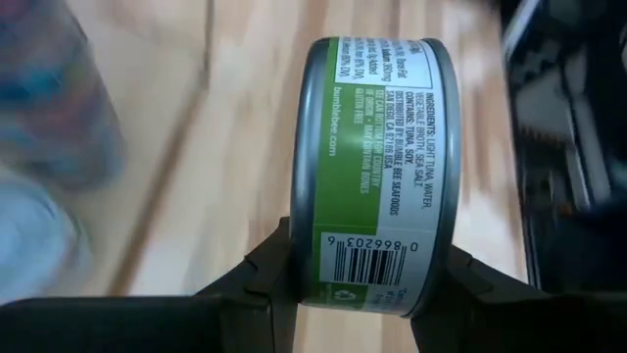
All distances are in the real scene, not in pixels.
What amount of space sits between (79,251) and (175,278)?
83mm

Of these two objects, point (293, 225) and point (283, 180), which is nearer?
point (293, 225)

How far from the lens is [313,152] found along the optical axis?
7.1cm

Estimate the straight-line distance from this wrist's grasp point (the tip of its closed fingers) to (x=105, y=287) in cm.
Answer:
27.2

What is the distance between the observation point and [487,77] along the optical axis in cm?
55.4

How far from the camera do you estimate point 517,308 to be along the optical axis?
0.152ft

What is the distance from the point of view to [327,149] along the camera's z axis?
0.230 feet

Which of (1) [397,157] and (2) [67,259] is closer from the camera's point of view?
(1) [397,157]

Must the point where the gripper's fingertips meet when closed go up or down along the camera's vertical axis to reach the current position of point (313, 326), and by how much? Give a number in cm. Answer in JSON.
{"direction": "down", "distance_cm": 13.5}

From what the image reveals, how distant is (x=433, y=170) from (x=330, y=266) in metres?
0.032

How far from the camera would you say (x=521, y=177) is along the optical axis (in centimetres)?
50.2

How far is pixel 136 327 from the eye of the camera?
36mm

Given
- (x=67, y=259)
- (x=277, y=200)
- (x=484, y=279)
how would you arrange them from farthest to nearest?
(x=277, y=200)
(x=67, y=259)
(x=484, y=279)

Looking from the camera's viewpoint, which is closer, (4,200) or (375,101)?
(375,101)

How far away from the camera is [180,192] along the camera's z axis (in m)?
0.326

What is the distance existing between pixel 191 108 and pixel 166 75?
0.043 m

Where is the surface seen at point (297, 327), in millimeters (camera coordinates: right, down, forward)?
(-20, 152, 327)

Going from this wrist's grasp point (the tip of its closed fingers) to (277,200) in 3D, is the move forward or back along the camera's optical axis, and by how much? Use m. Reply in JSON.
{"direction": "forward", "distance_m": 0.250}

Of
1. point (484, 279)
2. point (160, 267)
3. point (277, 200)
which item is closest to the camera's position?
point (484, 279)

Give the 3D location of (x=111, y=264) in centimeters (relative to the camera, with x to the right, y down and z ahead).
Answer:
(-18.7, 7.7, 28.7)

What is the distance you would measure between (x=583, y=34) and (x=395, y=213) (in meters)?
0.958

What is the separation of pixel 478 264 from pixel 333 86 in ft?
0.169

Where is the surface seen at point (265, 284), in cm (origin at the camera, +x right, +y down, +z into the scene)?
(-1.0, 2.1, 6.2)

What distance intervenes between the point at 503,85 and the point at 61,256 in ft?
2.163

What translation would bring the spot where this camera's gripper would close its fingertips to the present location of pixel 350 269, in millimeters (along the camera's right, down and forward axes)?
(-2, 2, -34)

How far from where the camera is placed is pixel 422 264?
0.074m

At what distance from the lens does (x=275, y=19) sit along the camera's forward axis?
43.5 cm
